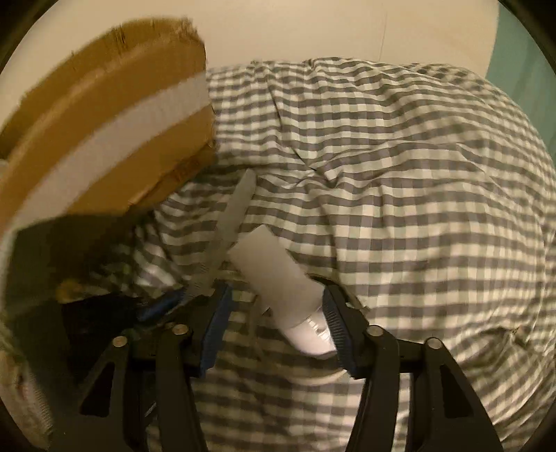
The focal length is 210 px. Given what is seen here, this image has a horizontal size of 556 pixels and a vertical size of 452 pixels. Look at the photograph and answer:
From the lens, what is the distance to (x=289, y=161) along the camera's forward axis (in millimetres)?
211

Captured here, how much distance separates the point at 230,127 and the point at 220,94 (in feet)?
0.174

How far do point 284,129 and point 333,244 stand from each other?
0.138 metres

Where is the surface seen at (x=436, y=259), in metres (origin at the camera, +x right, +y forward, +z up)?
(0.128, 0.134, -0.021)

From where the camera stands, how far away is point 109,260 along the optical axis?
0.166 metres

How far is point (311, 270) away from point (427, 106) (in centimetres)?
20.7

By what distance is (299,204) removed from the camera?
0.186 metres

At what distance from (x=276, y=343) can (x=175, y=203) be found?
165 mm

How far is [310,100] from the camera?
207 mm

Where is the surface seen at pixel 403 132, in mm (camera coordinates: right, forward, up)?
(123, 163, 97)

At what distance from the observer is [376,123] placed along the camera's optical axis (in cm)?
17.8

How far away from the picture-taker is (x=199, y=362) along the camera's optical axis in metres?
0.060

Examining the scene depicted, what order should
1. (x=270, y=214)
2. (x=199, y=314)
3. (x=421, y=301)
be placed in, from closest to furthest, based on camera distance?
(x=199, y=314) → (x=421, y=301) → (x=270, y=214)

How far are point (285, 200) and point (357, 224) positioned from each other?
0.068m

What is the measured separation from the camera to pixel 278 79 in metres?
0.214

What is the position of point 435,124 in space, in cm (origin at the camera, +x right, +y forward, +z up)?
(15.7, 14.6, 10.8)

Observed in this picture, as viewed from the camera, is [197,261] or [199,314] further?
[197,261]

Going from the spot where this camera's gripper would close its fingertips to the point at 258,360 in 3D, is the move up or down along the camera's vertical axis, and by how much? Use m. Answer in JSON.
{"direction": "down", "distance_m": 0.060}

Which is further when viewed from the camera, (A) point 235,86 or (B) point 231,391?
(A) point 235,86

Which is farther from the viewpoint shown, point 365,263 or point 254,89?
point 254,89

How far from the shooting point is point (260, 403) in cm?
12.8

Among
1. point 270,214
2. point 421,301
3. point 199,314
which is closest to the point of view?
point 199,314

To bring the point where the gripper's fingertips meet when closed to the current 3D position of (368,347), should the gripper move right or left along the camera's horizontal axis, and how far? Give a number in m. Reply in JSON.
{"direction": "right", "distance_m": 0.034}

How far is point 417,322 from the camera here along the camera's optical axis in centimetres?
13.0

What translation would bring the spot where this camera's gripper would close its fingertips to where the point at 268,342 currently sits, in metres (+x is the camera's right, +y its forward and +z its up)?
(-0.007, 0.019, -0.046)

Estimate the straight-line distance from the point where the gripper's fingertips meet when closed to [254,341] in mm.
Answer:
54

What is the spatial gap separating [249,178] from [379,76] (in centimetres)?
19.9
